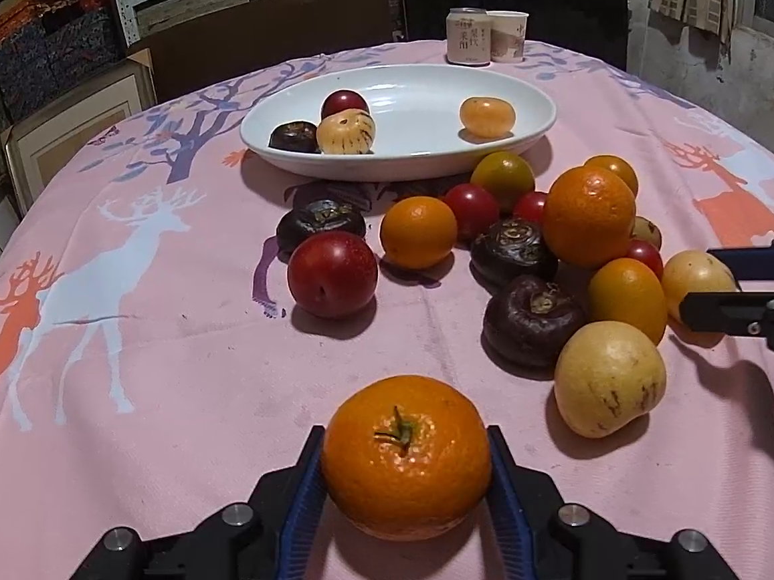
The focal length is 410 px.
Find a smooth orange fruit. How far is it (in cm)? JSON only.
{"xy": [404, 452], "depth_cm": 9.0}
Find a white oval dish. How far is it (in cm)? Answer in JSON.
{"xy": [415, 102], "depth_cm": 36.2}
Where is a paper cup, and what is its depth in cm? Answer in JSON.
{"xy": [508, 23], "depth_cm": 46.6}
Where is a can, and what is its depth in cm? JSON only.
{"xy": [467, 23], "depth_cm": 45.1}
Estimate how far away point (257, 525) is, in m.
0.07
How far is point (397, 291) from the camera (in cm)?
19.5
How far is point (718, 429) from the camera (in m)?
0.13
